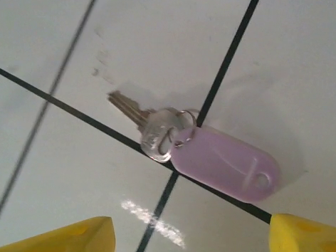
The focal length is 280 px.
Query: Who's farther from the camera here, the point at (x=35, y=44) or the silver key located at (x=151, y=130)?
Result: the point at (x=35, y=44)
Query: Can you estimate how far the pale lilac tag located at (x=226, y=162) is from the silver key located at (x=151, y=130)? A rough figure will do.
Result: 0.04 m
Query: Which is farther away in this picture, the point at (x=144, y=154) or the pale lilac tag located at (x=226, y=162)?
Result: the point at (x=144, y=154)
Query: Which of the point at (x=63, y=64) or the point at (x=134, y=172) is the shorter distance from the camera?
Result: the point at (x=134, y=172)
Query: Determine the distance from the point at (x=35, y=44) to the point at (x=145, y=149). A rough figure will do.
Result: 0.12 m
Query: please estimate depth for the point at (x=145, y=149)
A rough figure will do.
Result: 0.14 m
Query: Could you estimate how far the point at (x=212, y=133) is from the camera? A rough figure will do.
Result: 0.13 m
